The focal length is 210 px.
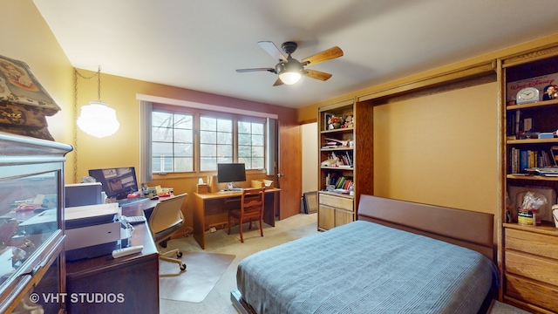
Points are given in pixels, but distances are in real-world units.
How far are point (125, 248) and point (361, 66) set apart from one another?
9.41 ft

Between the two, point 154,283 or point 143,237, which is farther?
point 143,237

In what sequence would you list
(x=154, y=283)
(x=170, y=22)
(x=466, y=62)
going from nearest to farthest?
(x=154, y=283) → (x=170, y=22) → (x=466, y=62)

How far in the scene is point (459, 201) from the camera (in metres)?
2.56

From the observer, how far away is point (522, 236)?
1.83 metres

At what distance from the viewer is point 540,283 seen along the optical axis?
5.73ft

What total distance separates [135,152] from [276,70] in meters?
2.37

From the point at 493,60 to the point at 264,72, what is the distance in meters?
2.34

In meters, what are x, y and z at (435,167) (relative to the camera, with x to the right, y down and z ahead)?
(2.02, 0.13, 2.76)

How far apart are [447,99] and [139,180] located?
13.9ft

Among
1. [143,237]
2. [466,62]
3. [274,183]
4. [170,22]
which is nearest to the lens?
[143,237]

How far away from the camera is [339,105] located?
3.47m

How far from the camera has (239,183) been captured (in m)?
4.03

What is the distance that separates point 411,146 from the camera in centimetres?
300

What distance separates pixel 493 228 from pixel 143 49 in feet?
13.1

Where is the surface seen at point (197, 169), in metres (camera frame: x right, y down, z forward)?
(-1.37, 0.21, 3.58)

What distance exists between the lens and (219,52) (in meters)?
2.25

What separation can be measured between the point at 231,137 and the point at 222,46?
2022 millimetres

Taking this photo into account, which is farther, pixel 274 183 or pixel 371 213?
pixel 274 183

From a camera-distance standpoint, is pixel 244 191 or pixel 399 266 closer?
pixel 399 266

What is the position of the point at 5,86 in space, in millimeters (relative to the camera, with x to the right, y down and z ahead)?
(-1065, -273, 832)

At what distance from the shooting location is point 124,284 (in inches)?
44.0

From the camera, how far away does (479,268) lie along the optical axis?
1709mm
